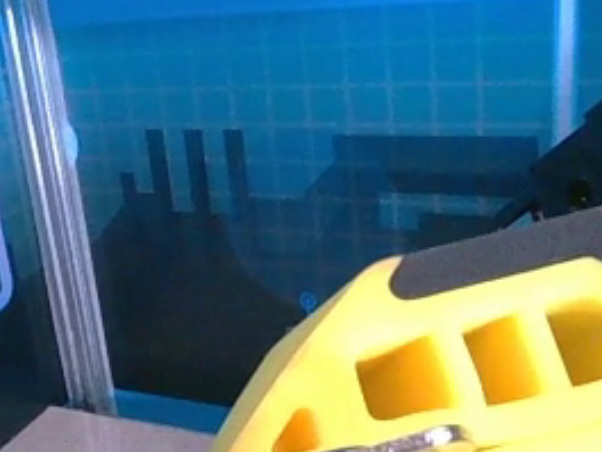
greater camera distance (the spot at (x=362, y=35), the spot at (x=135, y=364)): The spot at (x=135, y=364)
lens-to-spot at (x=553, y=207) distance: 16.4 cm
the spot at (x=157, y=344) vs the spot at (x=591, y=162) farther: The spot at (x=157, y=344)
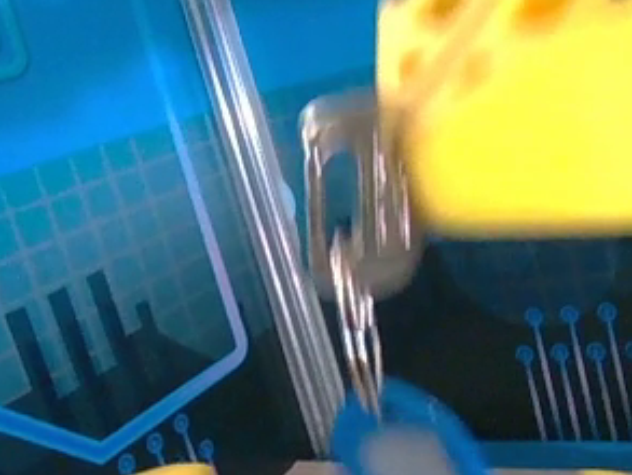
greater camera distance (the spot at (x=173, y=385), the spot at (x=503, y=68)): The spot at (x=173, y=385)
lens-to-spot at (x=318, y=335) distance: 95.2 cm
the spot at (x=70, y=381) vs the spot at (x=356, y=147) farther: The spot at (x=70, y=381)
